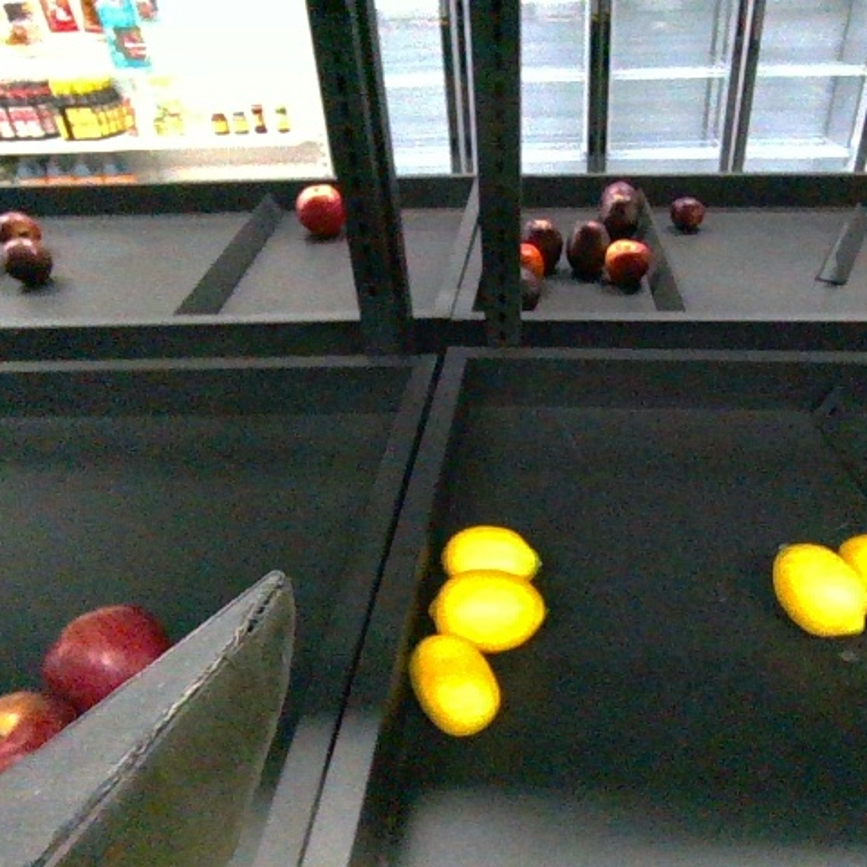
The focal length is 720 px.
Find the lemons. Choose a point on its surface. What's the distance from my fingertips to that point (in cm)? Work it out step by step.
Where the fingertips would meet: at (586, 603), depth ≈ 10.0 cm
Lemons: at (484, 613), depth ≈ 57.1 cm
Ahead = object depth - fingertip depth = 57.1 - 10.0 = 47.1 cm
Right of the fingertips ≈ -4.4 cm
Down from the fingertips ≈ 11.3 cm
Distance = √(ahead² + right² + down²) = √(47.1² + (-4.4)² + 11.3²) = 48.6 cm
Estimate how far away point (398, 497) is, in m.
0.671
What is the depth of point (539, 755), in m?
0.519
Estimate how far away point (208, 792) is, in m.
0.078
